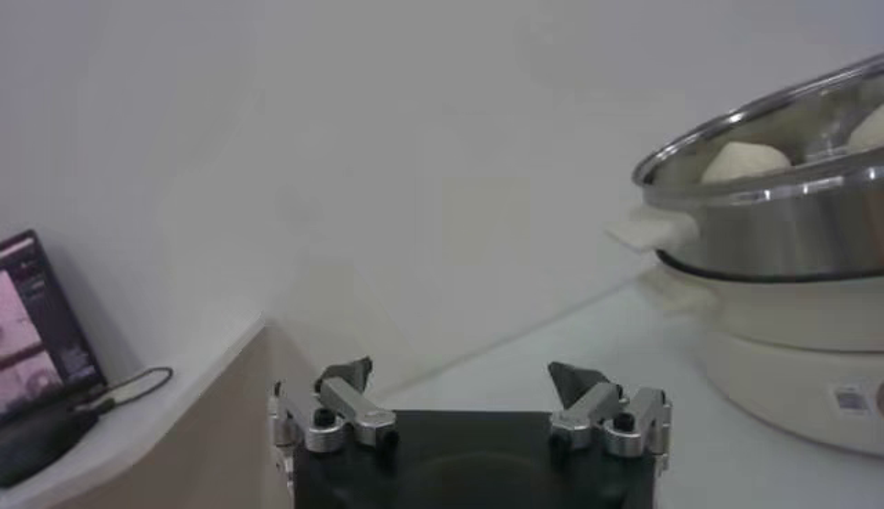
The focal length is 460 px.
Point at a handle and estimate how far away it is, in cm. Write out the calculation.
Pixel: (655, 228)
Endpoints: (608, 232), (696, 224)
Size in the image = √((696 − 608)² + (232 − 224)²) = 88 px
Actual size ≈ 6.7 cm
Depth = focal length × actual size ÷ size in the image = 460 × 6.7 ÷ 88 = 35.0 cm
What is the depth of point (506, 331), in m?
0.720
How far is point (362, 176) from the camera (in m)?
0.665
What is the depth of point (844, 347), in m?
0.291
